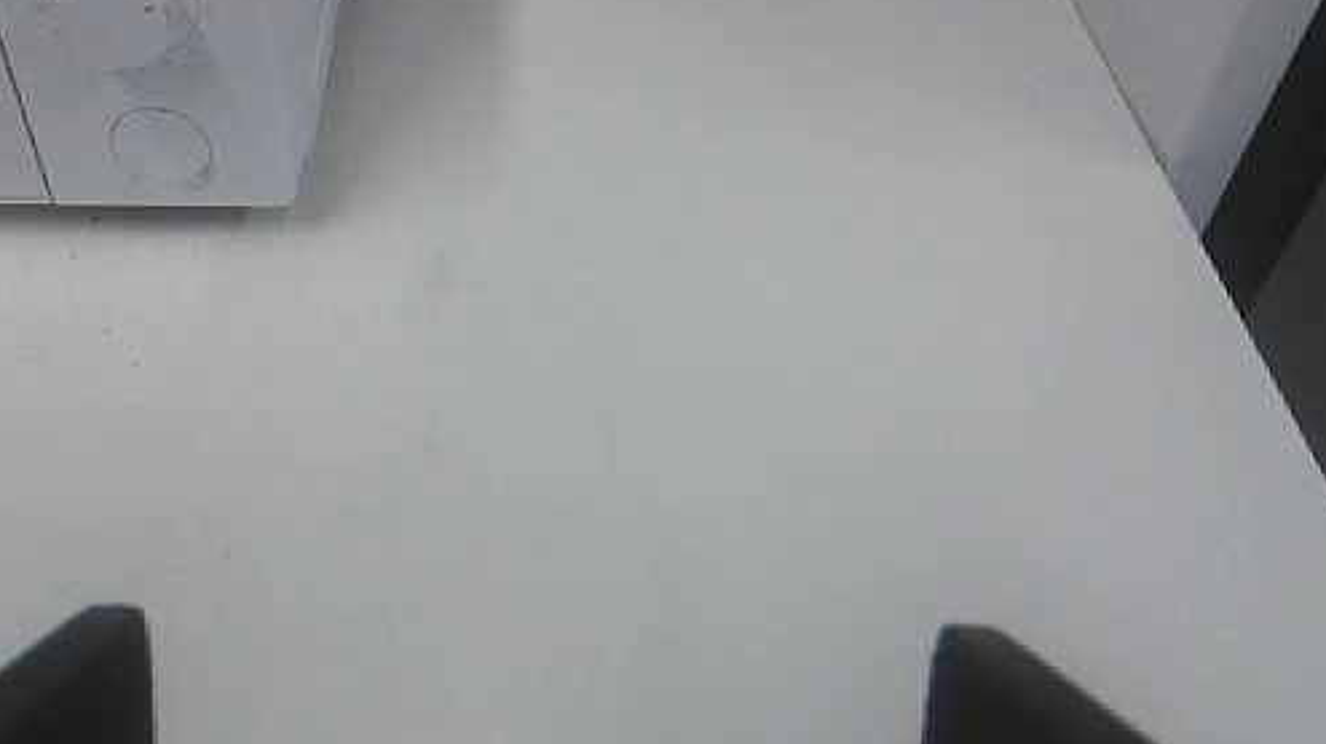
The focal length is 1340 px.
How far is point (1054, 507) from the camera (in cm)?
43.4
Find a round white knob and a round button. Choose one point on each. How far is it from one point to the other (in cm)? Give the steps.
Round white knob: at (127, 9), depth ≈ 43.0 cm
Round button: at (162, 148), depth ≈ 48.8 cm
Gap in the image plane ≈ 3.6 cm
Depth gap = 48.8 - 43.0 = 5.8 cm
Distance = √(gap in the image plane² + depth gap²) = √(3.6² + 5.8²) = 6.8 cm
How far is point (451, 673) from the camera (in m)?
0.391
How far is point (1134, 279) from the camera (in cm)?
51.0
